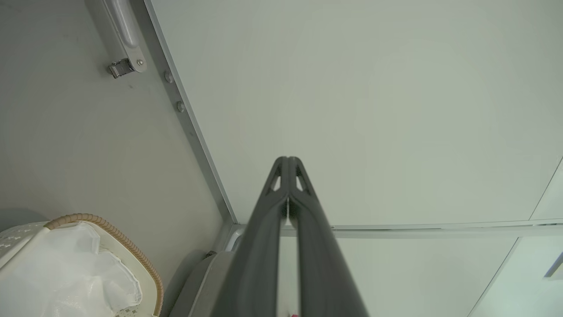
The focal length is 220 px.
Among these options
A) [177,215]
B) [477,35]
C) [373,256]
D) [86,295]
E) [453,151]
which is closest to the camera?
[86,295]

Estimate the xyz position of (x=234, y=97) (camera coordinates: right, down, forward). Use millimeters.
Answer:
(-144, -163, 647)

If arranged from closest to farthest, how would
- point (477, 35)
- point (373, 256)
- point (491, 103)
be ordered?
1. point (477, 35)
2. point (491, 103)
3. point (373, 256)

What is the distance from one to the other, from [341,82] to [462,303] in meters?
1.336

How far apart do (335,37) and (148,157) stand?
1.967 feet

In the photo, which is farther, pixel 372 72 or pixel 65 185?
pixel 372 72

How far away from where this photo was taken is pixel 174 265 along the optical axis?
677 mm

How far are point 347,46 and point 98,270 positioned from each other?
721 mm

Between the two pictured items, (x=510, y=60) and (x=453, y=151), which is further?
(x=453, y=151)

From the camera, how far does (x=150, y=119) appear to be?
0.622m

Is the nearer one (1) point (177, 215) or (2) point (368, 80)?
(2) point (368, 80)

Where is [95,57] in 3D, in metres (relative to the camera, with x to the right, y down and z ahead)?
(-0.428, -0.215, 0.470)

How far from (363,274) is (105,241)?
1.081 m

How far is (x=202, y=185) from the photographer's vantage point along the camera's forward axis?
864 millimetres

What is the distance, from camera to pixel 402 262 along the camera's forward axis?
94.7 cm

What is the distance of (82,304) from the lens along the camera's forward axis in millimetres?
369

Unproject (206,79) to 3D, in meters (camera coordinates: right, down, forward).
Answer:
(-0.222, -0.211, 0.630)

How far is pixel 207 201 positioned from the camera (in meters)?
0.888

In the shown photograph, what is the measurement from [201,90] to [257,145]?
0.803ft

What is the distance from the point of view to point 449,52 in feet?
1.621

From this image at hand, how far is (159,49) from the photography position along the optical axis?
2.192 feet

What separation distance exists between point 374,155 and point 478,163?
1.014ft

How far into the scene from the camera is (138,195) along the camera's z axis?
22.28 inches
